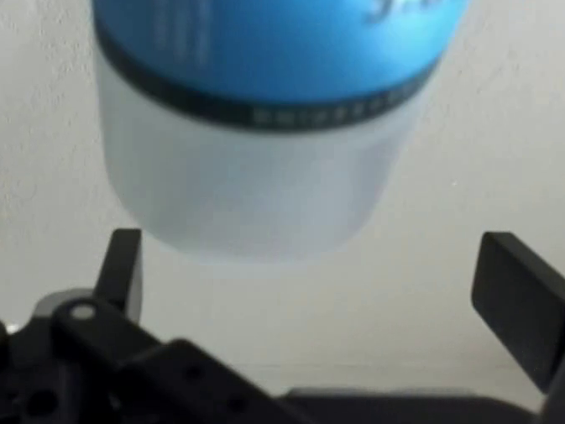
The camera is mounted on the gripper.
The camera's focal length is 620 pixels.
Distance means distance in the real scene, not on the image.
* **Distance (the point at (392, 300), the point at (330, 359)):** 0.241 m
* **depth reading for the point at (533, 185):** 0.727 m
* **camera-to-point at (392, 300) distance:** 0.937 m
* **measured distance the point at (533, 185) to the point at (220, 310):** 0.454 m
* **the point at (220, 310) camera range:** 0.928 m
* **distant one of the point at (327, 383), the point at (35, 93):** the point at (327, 383)
